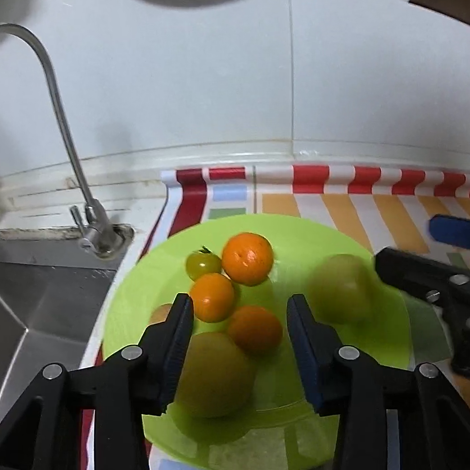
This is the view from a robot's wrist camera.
Input: Suppose a leash fixed at the camera lets a toy go as far as the larger yellow fruit at (214, 375) at most. Could the toy get to the small green tomato at (203, 265)?
Output: No
Input: Suppose scene points in front of the lens get negative z values. Which object's z is the maximum of the two, the larger yellow fruit at (214, 375) or the mandarin at (246, 258)?
Output: The larger yellow fruit
